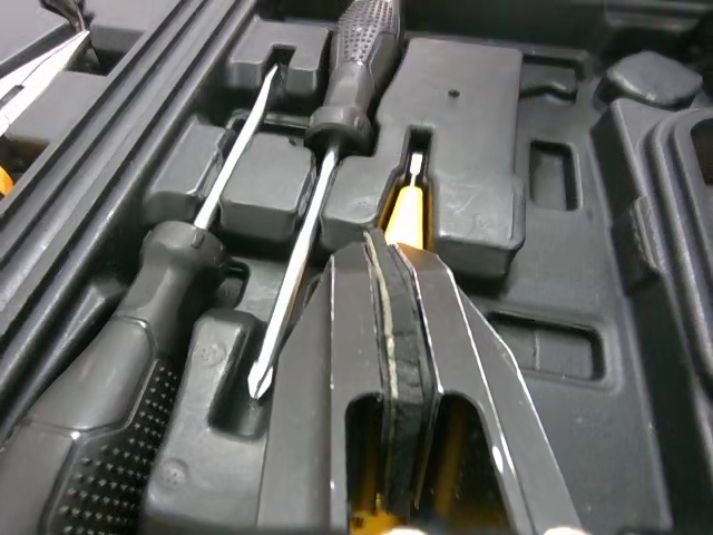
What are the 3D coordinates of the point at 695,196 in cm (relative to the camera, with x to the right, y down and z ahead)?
(8.3, -1.7, 10.5)

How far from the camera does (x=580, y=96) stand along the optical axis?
0.525 ft

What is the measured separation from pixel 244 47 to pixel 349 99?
49 millimetres

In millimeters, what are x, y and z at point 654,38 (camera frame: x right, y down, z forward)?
(113, -86, 162)

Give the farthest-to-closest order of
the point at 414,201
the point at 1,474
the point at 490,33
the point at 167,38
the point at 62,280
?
1. the point at 490,33
2. the point at 167,38
3. the point at 414,201
4. the point at 62,280
5. the point at 1,474

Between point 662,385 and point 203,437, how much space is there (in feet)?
0.321

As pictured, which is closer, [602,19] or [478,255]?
[478,255]

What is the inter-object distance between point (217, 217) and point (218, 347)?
0.040 metres

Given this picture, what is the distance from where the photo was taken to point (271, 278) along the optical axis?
0.117 metres

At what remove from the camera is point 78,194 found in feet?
0.354

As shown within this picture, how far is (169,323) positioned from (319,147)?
0.066 m

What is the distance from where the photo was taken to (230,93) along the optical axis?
149 millimetres

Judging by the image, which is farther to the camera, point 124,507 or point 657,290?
point 657,290

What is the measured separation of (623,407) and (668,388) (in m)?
0.010

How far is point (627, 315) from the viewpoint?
109 mm

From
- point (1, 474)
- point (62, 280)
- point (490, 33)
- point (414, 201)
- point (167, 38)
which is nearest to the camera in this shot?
point (1, 474)

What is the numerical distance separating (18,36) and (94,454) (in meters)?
0.148

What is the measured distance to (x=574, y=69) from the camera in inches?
6.70

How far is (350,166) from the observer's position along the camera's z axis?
121 millimetres

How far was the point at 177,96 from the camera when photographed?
131 millimetres

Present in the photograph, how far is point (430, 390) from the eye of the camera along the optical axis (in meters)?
0.057

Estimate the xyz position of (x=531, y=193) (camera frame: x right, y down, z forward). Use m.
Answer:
(0.056, -0.023, 0.139)

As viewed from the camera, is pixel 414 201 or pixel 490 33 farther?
pixel 490 33
